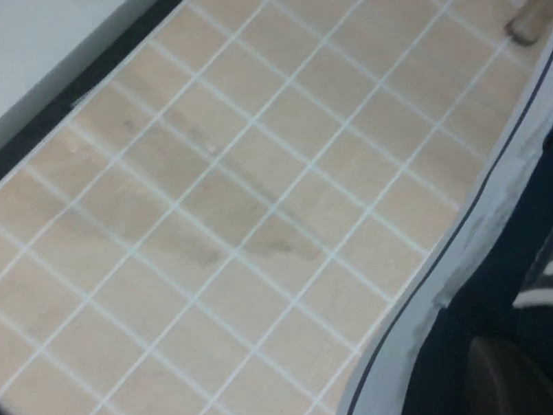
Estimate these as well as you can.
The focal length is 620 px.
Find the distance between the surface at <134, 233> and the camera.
0.387m
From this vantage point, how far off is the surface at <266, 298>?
0.382m
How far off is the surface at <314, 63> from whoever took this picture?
0.426m
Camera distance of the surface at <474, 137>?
0.419m
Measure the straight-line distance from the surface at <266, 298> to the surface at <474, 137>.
0.178m
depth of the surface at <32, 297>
0.373m
